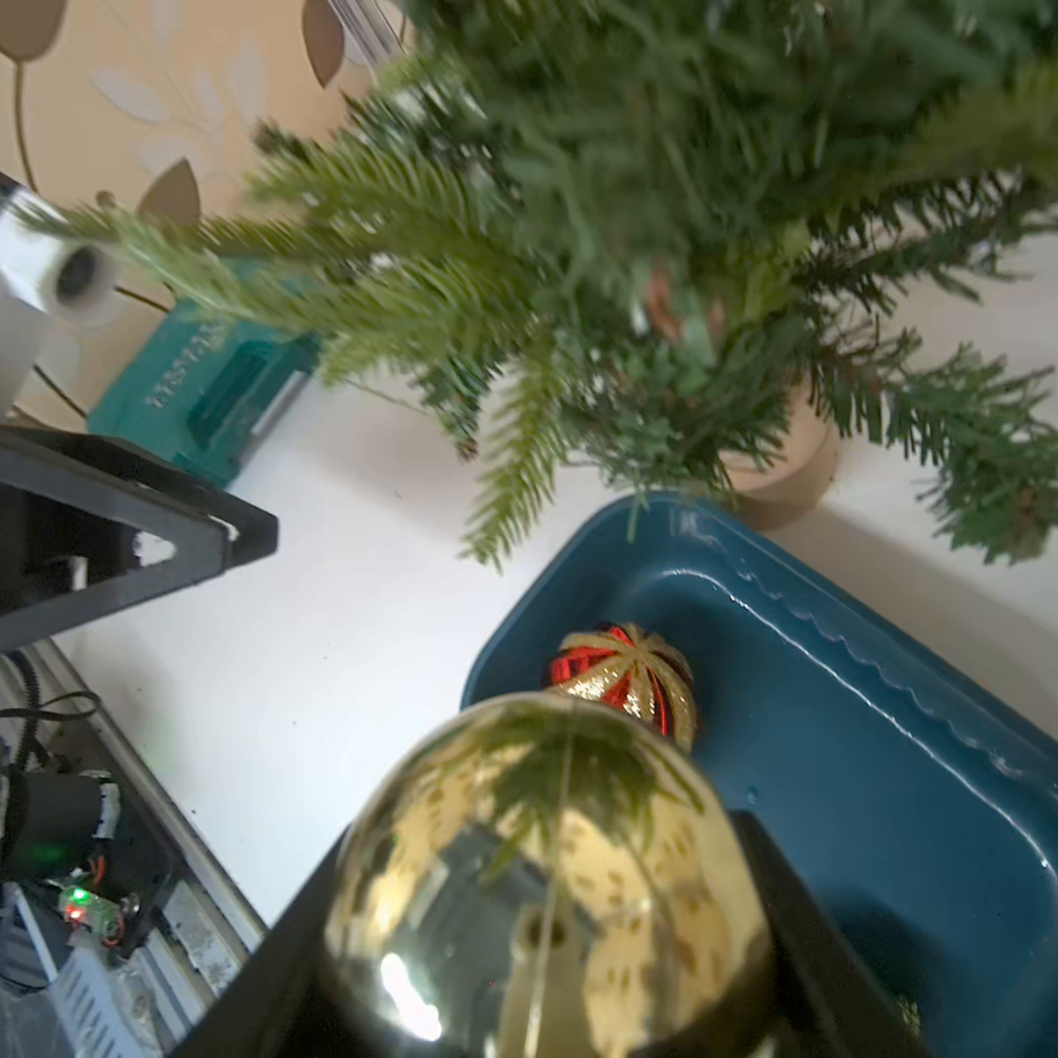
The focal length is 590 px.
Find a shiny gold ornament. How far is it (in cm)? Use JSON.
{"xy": [548, 909], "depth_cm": 6.1}
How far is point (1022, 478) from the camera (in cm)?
13.5
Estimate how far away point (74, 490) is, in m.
0.172
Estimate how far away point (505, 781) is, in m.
0.071
